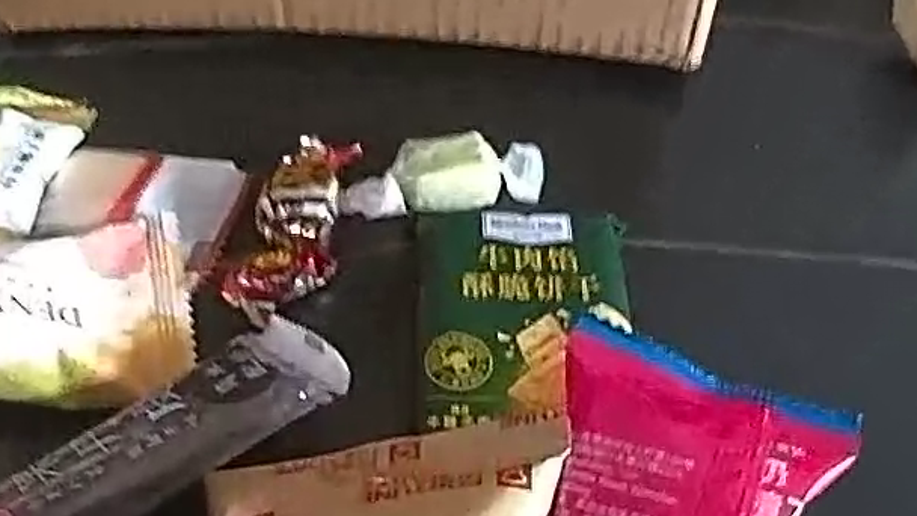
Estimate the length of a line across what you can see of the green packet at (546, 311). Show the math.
True size: about 4.7 cm
Opposite edges: (416, 315), (630, 310)
Size in the image = sqrt((630 - 416)^2 + (315 - 310)^2) = 214 px
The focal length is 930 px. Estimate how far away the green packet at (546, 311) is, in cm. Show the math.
Depth = focal length * true size / size in the image = 930 * 4.7 / 214 = 20.4 cm
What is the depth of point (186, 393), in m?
0.178
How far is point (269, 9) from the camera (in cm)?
26.6
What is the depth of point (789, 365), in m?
0.201
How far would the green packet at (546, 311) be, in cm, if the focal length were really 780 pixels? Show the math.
Depth = focal length * true size / size in the image = 780 * 4.7 / 214 = 17.1 cm
